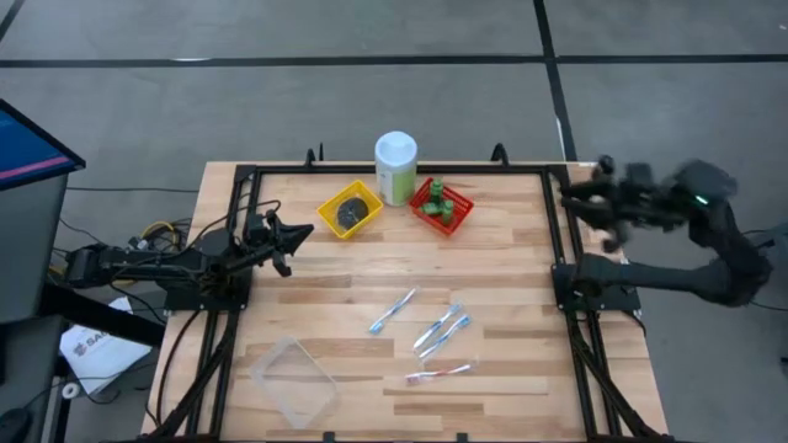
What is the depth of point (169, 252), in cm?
84.0
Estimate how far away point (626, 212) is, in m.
0.641
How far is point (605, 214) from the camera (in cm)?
62.3
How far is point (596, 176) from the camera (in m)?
0.670
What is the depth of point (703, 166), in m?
0.576
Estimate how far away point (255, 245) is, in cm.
83.9
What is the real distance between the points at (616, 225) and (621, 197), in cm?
7.0
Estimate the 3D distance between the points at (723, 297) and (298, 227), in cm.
89.0
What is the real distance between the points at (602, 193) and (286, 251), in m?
0.635
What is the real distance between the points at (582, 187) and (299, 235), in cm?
57.6
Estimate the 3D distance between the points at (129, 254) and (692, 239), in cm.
106.0
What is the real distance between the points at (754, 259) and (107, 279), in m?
1.260
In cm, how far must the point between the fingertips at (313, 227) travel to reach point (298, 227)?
3.3
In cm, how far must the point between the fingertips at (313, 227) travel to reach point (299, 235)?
3.6
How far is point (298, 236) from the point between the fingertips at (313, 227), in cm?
4.0
